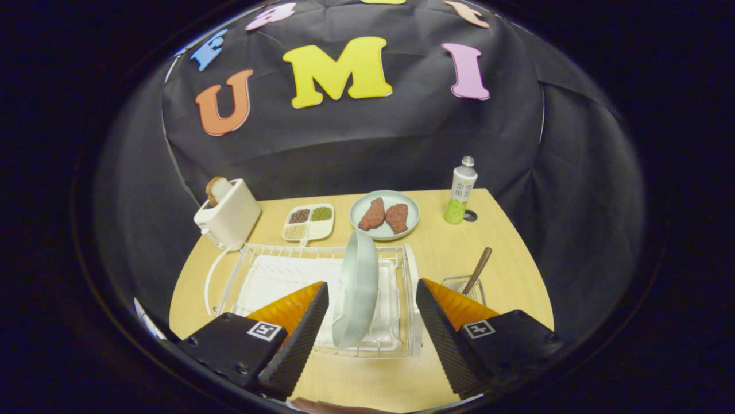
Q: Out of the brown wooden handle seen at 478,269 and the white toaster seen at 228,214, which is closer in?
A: brown wooden handle
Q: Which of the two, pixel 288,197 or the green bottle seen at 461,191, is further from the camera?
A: pixel 288,197
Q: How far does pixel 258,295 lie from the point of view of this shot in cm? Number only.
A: 34
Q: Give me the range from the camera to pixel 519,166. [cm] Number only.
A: 66
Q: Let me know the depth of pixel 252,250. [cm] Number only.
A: 44
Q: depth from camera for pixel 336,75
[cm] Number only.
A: 43
